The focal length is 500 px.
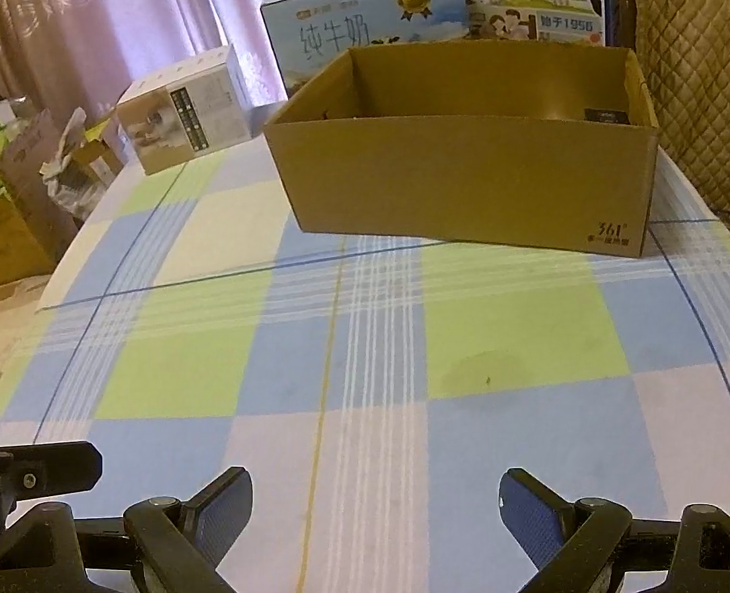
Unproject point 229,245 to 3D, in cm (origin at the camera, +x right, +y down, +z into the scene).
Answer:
(-14.8, -5.8, 53.9)

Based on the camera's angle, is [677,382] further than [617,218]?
No

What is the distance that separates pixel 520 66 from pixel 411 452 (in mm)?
437

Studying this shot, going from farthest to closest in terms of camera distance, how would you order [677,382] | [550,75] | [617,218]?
[550,75] > [617,218] > [677,382]

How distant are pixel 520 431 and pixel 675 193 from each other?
0.34 meters

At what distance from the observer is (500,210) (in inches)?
16.39

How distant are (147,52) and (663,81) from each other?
61.22 inches

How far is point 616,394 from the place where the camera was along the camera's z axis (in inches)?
12.15

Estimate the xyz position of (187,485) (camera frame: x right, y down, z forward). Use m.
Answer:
(-0.129, 0.133, 0.328)

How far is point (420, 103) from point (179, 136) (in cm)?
36.4

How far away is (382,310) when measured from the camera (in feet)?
1.37

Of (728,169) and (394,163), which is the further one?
(728,169)

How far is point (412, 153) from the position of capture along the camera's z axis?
406 mm

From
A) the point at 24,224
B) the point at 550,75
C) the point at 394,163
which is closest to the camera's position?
the point at 394,163

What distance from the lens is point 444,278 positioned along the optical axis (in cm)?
43.0

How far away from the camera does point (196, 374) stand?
40.9 cm

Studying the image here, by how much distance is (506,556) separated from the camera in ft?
0.82

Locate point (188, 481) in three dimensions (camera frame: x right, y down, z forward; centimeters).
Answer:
(-12.9, 13.1, 33.2)

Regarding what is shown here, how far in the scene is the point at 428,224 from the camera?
1.502 feet

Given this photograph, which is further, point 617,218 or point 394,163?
point 394,163

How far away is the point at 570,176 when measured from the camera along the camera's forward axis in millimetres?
367

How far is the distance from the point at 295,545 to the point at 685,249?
409 mm

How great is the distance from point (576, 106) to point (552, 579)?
56.7 centimetres
